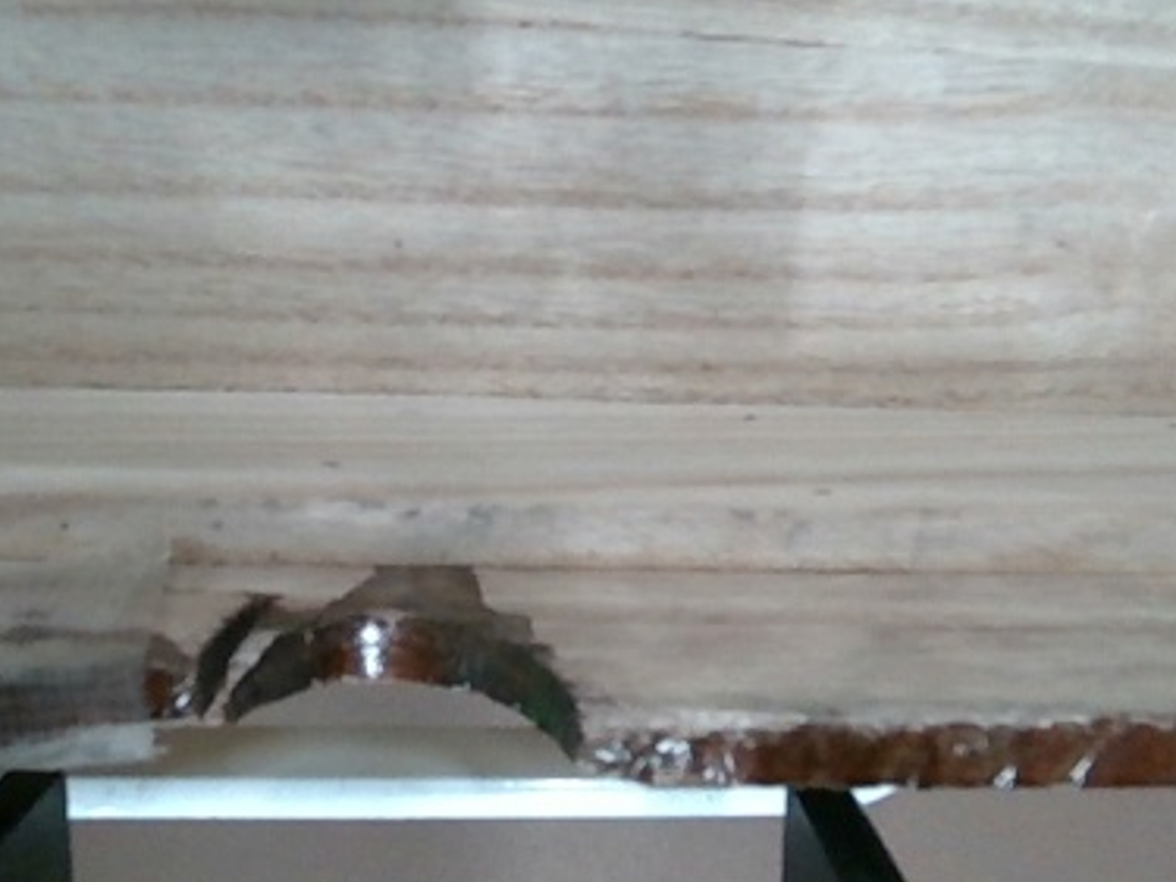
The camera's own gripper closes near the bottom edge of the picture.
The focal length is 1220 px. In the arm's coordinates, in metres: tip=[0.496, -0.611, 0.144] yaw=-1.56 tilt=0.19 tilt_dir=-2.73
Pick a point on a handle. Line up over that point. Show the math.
Handle: at (277, 786)
Going straight down, the gripper lands at: (421, 705)
Offset right in the picture: about -0.019 m
Offset up in the picture: about 0.011 m (measured parallel to the ground, though from here the point appears below the landing spot)
Picture right, in the arm's axes = (cos(yaw), sin(yaw)) = (cos(-1.56), sin(-1.56)) = (0.011, -1.000)
Picture up, in the arm's axes = (-sin(yaw), cos(yaw)) = (1.000, 0.011)
Move = offset right * picture right + offset up * picture up = -0.019 * (0.011, -1.000) + 0.011 * (1.000, 0.011) = (0.011, 0.019) m
Target = tip + move = (0.496, -0.611) + (0.011, 0.019) = (0.507, -0.592) m
Distance to move = sqrt(0.011^2 + 0.019^2) = 0.022 m
Lined up before the move (within 0.02 m)? 0.022 >= 0.02, so no
